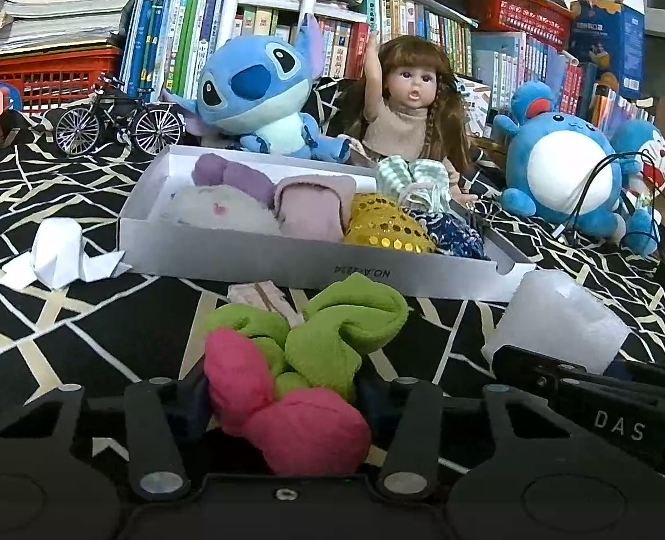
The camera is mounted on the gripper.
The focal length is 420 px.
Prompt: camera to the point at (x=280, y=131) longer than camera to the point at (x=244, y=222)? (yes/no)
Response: Yes.

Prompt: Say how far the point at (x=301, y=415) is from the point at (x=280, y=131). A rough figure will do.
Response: About 45cm.

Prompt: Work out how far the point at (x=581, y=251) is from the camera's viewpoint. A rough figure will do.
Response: About 51cm.

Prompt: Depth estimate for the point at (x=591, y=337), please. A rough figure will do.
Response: About 18cm.

